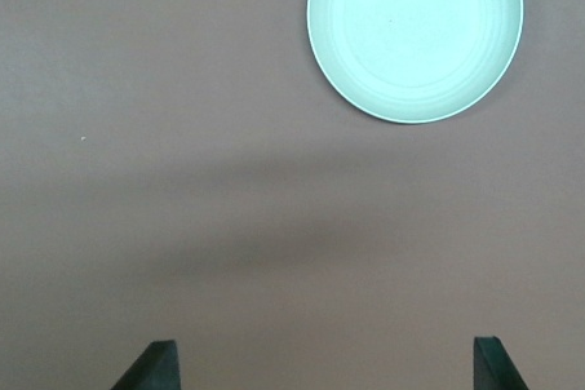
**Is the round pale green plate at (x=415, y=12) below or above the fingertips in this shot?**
above

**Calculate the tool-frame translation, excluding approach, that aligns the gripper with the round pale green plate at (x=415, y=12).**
right by 7.4 cm / up by 18.0 cm

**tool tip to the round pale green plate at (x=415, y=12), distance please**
43.8 cm

